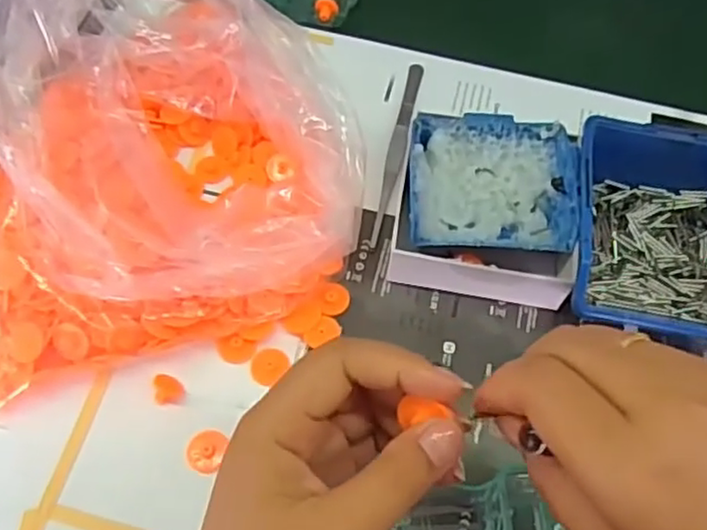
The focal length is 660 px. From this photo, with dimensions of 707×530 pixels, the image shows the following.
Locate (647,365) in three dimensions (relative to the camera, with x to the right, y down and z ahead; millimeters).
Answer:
(91, 31, 202)

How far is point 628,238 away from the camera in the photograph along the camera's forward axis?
1.372ft

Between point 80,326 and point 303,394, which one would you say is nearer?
point 303,394

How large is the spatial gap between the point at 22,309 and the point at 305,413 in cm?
22.3

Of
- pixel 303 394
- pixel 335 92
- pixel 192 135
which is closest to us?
pixel 303 394

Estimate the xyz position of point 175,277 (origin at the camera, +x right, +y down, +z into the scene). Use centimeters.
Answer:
(-9.7, 0.7, 36.1)

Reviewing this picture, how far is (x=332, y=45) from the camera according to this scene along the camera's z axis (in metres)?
0.492

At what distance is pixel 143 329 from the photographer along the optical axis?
14.44 inches

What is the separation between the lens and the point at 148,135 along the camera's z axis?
42.0cm

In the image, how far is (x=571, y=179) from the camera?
0.392 meters

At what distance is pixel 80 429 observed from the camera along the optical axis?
36.5cm

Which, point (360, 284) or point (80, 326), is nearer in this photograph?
point (80, 326)

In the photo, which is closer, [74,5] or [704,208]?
[74,5]

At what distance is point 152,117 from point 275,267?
0.150 m

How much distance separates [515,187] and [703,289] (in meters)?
0.128

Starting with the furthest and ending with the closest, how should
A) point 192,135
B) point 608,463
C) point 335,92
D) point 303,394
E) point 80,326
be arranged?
1. point 192,135
2. point 335,92
3. point 80,326
4. point 303,394
5. point 608,463

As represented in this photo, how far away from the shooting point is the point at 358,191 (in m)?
0.389

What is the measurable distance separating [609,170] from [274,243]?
0.241 m

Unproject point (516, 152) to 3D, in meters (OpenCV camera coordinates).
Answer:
(0.103, -0.071, 0.415)

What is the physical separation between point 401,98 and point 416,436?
1.010ft

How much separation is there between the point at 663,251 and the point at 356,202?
197 millimetres

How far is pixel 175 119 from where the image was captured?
44.5cm

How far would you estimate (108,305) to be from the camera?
1.190ft
